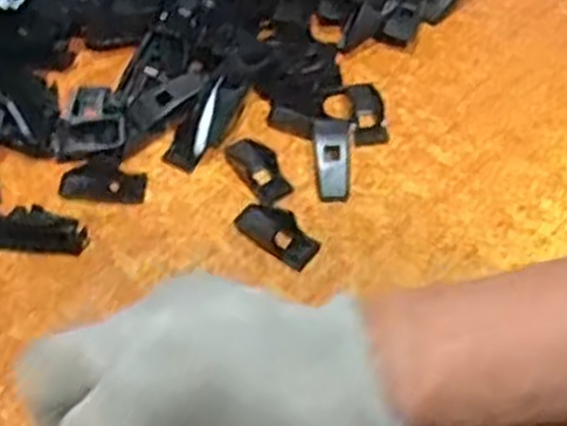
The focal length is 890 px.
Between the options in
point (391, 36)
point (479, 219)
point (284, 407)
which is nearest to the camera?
point (284, 407)

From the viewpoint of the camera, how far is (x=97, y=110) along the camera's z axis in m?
0.47

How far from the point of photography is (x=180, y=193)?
449 mm

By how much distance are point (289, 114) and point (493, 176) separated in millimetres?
112

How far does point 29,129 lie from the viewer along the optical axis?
457mm

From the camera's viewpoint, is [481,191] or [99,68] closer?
[481,191]

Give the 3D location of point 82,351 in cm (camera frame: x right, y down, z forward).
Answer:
(-6.8, 4.7, 31.0)

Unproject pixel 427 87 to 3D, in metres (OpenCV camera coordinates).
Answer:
(0.080, -0.070, 0.488)

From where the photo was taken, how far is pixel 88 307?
16.24 inches

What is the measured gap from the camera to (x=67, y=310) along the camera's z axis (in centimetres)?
41.2

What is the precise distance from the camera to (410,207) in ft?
1.44

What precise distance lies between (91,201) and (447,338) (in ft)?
0.68

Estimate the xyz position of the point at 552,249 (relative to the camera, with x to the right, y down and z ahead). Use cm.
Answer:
(12.9, 1.8, 42.4)

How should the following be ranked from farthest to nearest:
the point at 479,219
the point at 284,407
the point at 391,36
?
the point at 391,36 > the point at 479,219 > the point at 284,407

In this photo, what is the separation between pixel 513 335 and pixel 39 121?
27.0 centimetres

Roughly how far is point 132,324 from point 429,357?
0.10 meters

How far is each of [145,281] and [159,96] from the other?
10.2 cm

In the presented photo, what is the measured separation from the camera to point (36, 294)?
1.367 ft

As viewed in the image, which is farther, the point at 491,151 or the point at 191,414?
the point at 491,151

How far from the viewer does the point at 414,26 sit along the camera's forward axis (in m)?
0.51

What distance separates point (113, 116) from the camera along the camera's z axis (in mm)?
459

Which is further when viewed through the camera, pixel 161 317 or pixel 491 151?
pixel 491 151

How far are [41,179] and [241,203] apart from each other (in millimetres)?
103
